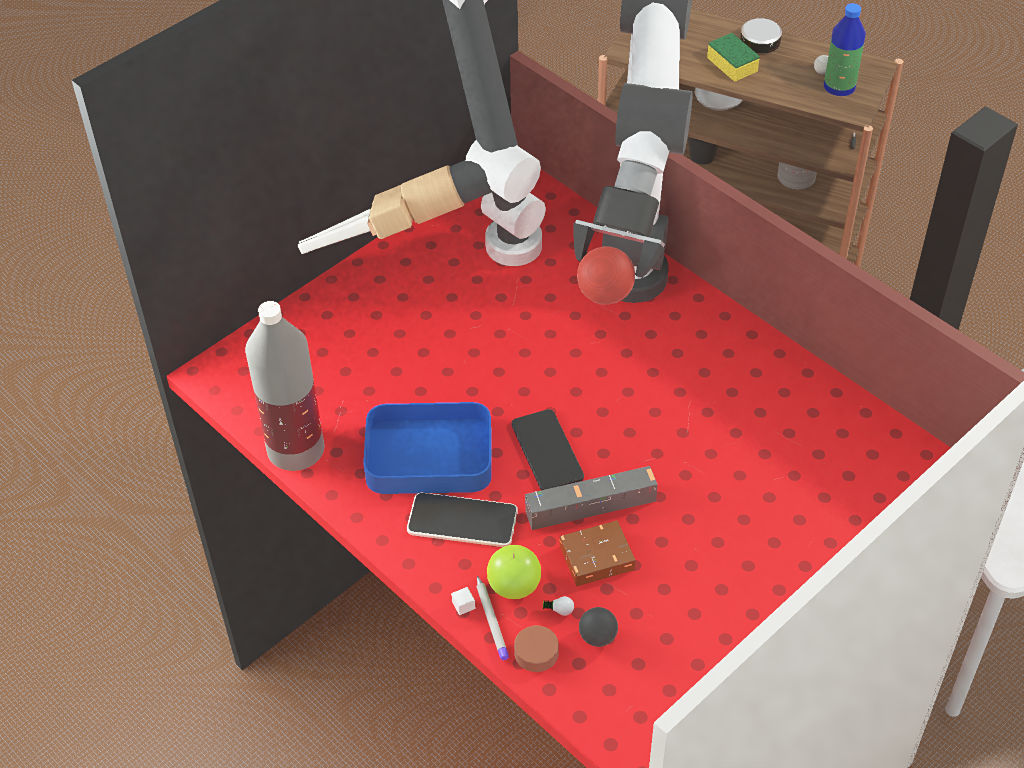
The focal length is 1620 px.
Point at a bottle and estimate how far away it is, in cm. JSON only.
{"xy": [284, 391], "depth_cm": 230.6}
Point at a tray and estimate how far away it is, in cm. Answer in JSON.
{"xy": [428, 448], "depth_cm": 246.6}
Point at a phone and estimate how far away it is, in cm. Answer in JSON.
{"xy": [547, 449], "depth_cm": 245.5}
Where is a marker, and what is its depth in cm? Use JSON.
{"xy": [492, 620], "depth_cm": 225.5}
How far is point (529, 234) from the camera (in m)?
2.684
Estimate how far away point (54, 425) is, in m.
3.676
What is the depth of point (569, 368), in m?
2.570
